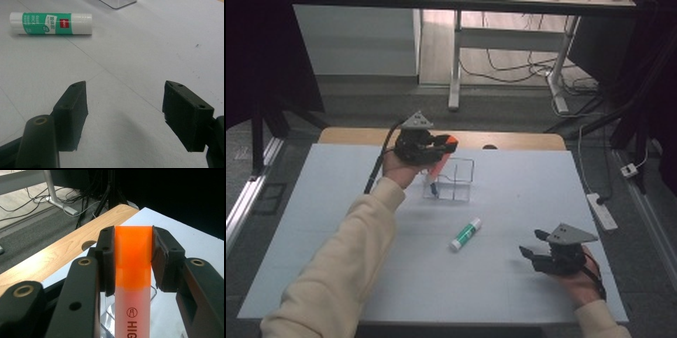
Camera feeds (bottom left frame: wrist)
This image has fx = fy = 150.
- Order the spot at 169,192 and the orange highlighter located at 132,275 by distance to the camera: which is closest?
= orange highlighter located at 132,275
- The orange highlighter located at 132,275 is how far from the spot at 41,179 in centimeters?
= 179
- hey which is further back, the spot at 68,252 or the spot at 38,284
= spot at 68,252
- Let me know the depth of the spot at 186,281. Measure in centimeters.
= 7
- Estimate the distance between the camera and the spot at 41,179. Measure in centimeters.
= 156
- Looking at this photo, would you say the spot at 195,192 is nearer to the camera than the spot at 157,188? Reply YES or NO.
= YES
